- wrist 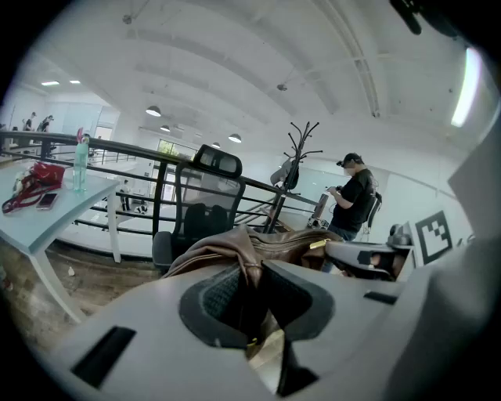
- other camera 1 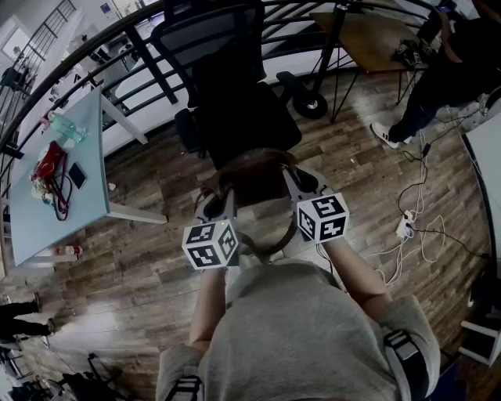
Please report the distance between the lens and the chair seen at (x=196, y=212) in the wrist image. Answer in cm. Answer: approx. 73.5 centimeters
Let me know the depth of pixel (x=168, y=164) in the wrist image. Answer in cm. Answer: approx. 85.8 centimeters
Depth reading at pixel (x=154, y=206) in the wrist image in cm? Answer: approx. 86.5 centimeters
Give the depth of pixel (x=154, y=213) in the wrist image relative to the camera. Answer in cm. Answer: approx. 87.9 centimeters
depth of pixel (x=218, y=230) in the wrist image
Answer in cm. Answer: approx. 84.0 centimeters
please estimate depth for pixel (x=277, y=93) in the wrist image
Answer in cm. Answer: approx. 258.7 centimeters
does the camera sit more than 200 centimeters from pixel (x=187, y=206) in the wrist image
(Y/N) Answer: N
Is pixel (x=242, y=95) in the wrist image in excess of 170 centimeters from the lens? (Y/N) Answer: Y
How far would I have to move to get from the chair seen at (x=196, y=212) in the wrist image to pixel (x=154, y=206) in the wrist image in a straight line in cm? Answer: approx. 51.6 centimeters
